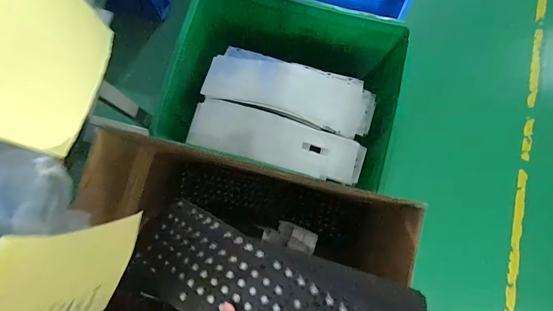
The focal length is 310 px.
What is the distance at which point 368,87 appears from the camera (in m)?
1.046

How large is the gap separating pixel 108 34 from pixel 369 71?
0.857 meters

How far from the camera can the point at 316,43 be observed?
40.04 inches

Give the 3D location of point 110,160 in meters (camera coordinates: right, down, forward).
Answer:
(-0.336, 0.010, 0.635)

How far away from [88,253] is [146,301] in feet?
1.621

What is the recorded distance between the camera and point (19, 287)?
10.39 inches

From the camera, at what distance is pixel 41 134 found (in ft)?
0.910

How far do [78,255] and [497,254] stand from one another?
4.589 feet

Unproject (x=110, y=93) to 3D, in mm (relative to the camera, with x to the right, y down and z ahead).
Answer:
(-384, -143, 724)

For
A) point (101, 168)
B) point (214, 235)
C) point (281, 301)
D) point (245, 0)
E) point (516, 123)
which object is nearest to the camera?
point (281, 301)

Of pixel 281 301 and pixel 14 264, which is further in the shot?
pixel 281 301

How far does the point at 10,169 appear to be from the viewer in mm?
248

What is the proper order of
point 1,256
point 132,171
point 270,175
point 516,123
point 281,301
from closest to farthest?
point 1,256, point 281,301, point 132,171, point 270,175, point 516,123

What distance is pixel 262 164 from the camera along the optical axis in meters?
0.824

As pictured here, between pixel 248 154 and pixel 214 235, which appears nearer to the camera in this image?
pixel 214 235

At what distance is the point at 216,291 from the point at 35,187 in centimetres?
25.8

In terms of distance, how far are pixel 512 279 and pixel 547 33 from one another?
173.7cm

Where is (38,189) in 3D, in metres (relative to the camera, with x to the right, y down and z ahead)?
(-0.193, 0.028, 0.256)

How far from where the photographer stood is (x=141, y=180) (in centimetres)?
78.6

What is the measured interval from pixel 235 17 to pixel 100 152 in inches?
22.11

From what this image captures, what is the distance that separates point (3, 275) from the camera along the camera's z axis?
244 millimetres

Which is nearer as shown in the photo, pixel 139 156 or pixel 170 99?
pixel 139 156

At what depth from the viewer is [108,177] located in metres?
0.647
